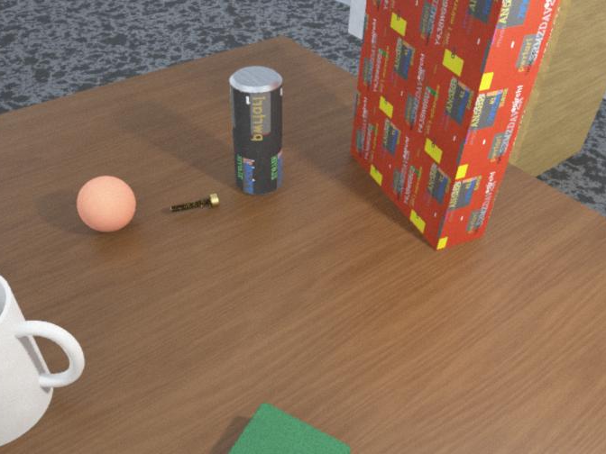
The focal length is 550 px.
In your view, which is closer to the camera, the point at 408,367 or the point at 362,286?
the point at 408,367

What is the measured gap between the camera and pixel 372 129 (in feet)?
2.048

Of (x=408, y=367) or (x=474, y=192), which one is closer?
(x=408, y=367)

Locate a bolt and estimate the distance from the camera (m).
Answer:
(197, 204), 0.595 m

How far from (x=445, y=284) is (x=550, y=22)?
0.241 m

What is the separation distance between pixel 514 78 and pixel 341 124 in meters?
0.314

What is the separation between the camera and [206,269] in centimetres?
53.5

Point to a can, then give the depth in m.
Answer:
(257, 129), 0.562 m

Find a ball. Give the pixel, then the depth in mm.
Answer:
(105, 204), 534 mm

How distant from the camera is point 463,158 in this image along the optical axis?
492 millimetres

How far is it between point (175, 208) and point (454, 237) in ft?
0.954

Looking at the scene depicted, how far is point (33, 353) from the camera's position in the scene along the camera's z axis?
397 mm

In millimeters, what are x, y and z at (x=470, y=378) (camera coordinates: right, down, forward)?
(136, 124, 454)

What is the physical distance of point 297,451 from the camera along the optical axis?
1.235ft

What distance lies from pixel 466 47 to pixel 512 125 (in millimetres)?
88

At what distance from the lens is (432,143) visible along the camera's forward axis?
524 mm

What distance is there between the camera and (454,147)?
1.620 feet

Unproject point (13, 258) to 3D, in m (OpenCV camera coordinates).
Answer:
(-0.284, 0.031, 0.538)

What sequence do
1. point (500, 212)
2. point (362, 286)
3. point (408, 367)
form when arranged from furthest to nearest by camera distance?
point (500, 212), point (362, 286), point (408, 367)

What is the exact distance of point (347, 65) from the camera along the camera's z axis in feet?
9.160
